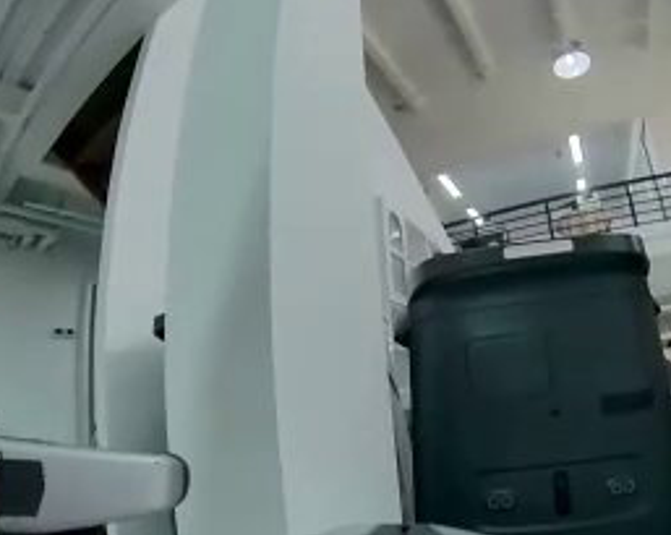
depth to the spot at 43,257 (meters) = 3.332
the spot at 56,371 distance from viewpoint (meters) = 3.161
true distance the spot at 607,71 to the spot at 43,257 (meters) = 7.312
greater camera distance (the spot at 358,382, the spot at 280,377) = spot at 358,382
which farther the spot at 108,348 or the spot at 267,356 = spot at 108,348
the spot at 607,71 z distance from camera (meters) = 4.810
